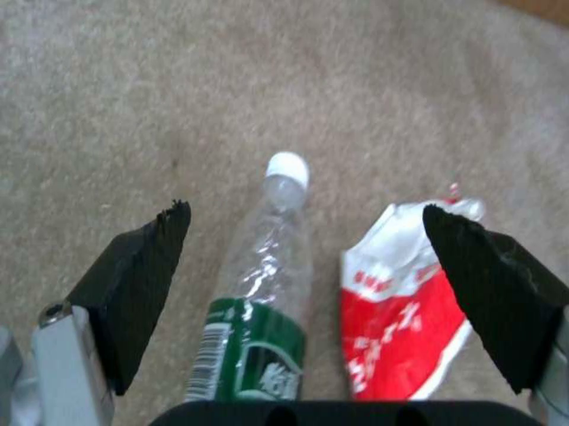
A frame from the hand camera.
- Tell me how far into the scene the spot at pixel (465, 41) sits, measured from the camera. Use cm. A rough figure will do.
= 39
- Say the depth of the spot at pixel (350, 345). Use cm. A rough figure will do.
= 19
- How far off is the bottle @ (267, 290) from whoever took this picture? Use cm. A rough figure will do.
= 16
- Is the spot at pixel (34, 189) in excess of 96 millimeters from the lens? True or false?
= true
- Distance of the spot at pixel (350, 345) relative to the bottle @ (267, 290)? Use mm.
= 67
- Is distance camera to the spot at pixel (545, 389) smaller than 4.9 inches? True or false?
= true
